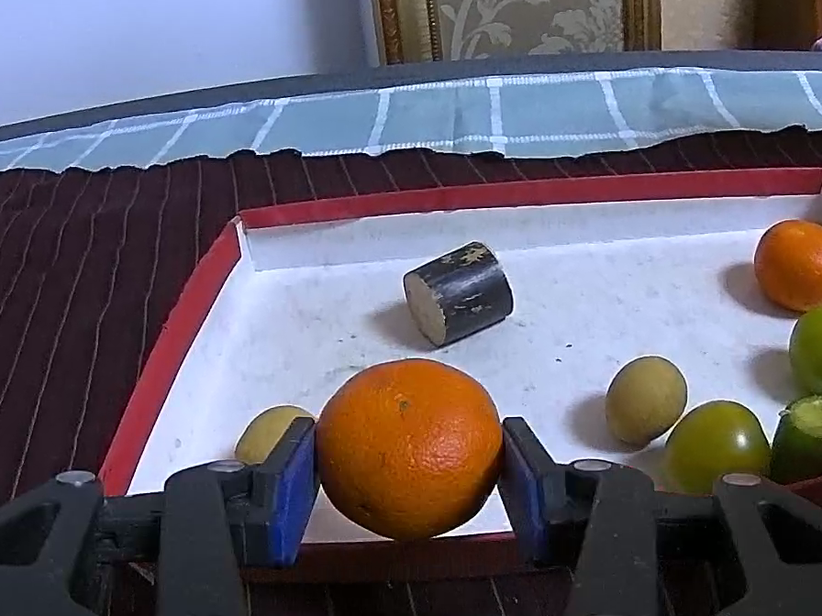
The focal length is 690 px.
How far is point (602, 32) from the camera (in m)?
0.90
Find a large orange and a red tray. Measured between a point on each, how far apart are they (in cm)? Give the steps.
Large orange: pixel (409, 448), depth ≈ 13.2 cm
Red tray: pixel (167, 355), depth ≈ 24.7 cm
Gap across the image ≈ 9.1 cm
Depth gap = 24.7 − 13.2 = 11.5 cm
Distance = √(gap across the image² + depth gap²) = √(9.1² + 11.5²) = 14.7 cm
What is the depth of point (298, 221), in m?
0.33
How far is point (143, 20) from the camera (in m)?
0.84
